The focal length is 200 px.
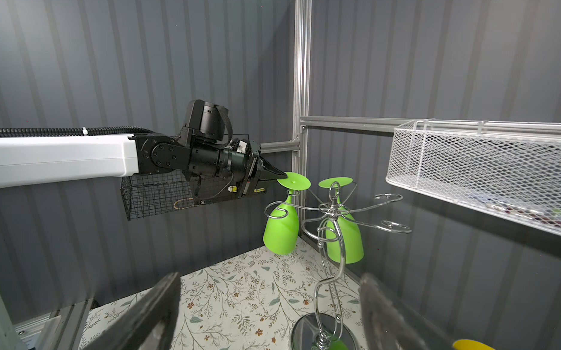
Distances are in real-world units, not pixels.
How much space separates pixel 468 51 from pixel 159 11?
70.8 centimetres

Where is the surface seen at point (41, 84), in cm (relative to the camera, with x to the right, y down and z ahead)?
(-54.0, -19.2, 42.1)

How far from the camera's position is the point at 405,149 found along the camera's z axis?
15.70 inches

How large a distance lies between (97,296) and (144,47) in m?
0.69

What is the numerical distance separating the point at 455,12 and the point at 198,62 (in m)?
0.61

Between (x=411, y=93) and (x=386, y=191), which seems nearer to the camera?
(x=411, y=93)

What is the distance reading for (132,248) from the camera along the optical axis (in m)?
0.60

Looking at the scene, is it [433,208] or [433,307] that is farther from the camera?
[433,307]

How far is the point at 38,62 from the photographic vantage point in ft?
1.35

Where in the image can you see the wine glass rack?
(304,333)

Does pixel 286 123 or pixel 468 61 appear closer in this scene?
pixel 468 61

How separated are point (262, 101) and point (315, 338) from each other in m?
0.67

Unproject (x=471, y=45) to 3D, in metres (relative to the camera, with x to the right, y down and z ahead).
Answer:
(0.356, -0.229, 0.391)

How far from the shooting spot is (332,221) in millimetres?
385

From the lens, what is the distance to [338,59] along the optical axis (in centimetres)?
64.8

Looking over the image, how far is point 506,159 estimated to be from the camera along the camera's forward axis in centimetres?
33.6

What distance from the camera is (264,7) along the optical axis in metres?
0.65

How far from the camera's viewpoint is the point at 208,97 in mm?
619

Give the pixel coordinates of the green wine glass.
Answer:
(281, 230)
